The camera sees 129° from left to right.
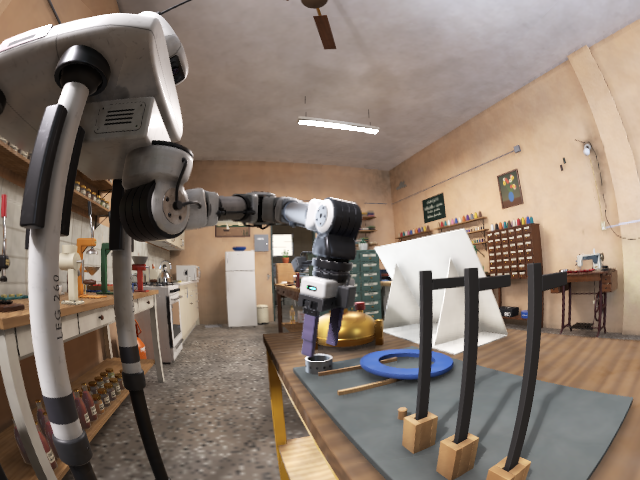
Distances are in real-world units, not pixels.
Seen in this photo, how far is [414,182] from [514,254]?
10.361 ft

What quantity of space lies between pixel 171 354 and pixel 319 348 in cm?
278.7

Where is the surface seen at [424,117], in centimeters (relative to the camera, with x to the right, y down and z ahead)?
(178.9, -209.7, 434.3)

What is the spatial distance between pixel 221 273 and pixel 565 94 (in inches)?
262.91

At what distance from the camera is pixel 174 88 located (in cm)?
50.0

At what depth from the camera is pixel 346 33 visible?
98.93 inches

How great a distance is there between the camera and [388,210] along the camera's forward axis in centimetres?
692.5

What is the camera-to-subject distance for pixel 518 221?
10.833 feet

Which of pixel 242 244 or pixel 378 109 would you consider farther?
pixel 242 244

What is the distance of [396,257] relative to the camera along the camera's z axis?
85.8 centimetres

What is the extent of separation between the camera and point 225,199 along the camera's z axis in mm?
618

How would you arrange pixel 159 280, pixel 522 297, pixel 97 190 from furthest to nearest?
pixel 522 297
pixel 159 280
pixel 97 190

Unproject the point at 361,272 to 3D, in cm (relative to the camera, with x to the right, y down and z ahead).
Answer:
(37.0, 29.0, 250.7)

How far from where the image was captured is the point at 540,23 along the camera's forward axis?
1816 millimetres

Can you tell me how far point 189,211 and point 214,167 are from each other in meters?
5.887

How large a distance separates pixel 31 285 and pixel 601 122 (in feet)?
14.116

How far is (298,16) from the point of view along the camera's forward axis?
2240 mm

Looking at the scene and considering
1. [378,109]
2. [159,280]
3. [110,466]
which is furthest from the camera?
[378,109]

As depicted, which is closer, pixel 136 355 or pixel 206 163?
pixel 136 355

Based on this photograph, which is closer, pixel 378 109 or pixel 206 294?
pixel 378 109

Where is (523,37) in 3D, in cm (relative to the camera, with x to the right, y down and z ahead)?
(238.6, -237.4, 212.2)

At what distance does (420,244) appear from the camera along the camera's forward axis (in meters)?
0.718

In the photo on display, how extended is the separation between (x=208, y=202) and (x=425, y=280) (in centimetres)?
45.7
